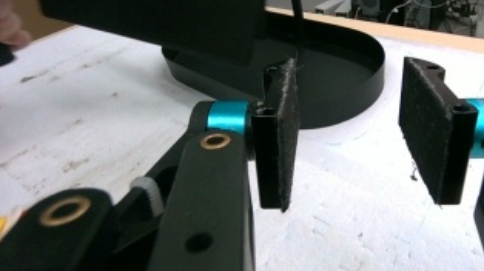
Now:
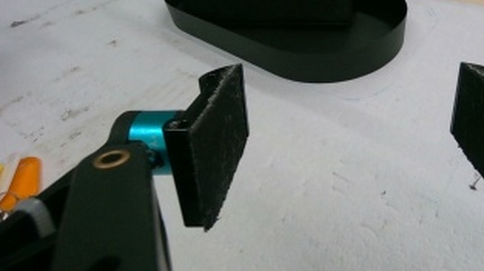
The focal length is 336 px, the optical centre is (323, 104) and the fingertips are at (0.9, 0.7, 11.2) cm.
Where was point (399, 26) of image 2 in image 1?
[379, 71]
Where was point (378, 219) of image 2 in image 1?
[354, 261]
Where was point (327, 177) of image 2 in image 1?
[308, 221]
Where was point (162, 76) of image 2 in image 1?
[158, 126]
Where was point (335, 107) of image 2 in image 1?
[318, 151]
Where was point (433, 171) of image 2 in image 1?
[408, 212]
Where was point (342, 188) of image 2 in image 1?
[322, 231]
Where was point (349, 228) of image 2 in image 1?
out of view
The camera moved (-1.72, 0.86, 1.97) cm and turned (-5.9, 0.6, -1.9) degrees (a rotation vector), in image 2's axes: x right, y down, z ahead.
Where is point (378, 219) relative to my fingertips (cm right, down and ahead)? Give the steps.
Same point in image 1: (354, 261)
Lens distortion: small
With the camera's turn undone = (354, 261) rotated by (5.9, -0.6, 1.9) degrees = (345, 221)
Parallax in x = 345 - 378 = -33 px
Pixels from centre = 345 - 323 = 22 px
Depth = (focal length * move right - pixels from centre * move ahead) / parallax = (336 * (-1.72) - 22 * 1.97) / (-33) = (-577.92 - 43.34) / (-33) = -621.26 / (-33) = 18.8 cm
Right of the camera = (x - centre x) * depth / focal length = (378 - 323) * 18.8 / 336 = 3.1 cm
Down from the camera = (y - centre y) * depth / focal length = (219 - 104) * 18.8 / 336 = 6.4 cm
From the fingertips = (right, down, depth) - fingertips = (3.1, 6.4, 18.8) - (0.9, 0.7, 11.2) = (2.2, 5.7, 7.6) cm
If I closed now, would that point be between the fingertips? no
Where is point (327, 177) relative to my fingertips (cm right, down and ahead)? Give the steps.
Same point in image 1: (308, 221)
Lens distortion: small
With the camera's turn undone = (308, 221) rotated by (5.9, -0.6, 1.9) degrees = (302, 183)
Parallax in x = 302 - 327 = -25 px
Pixels from centre = 302 - 323 = -21 px
Depth = (focal length * move right - pixels from centre * move ahead) / parallax = (336 * (-1.72) - (-21) * 1.97) / (-25) = (-577.92 - (-41.37)) / (-25) = -536.55 / (-25) = 21.5 cm
Right of the camera = (x - centre x) * depth / focal length = (327 - 323) * 21.5 / 336 = 0.3 cm
Down from the camera = (y - centre y) * depth / focal length = (177 - 104) * 21.5 / 336 = 4.7 cm
From the fingertips = (right, down, depth) - fingertips = (0.3, 4.7, 21.5) - (0.9, 0.7, 11.2) = (-0.6, 4.0, 10.3) cm
If I closed now, would that point be between the fingertips? no
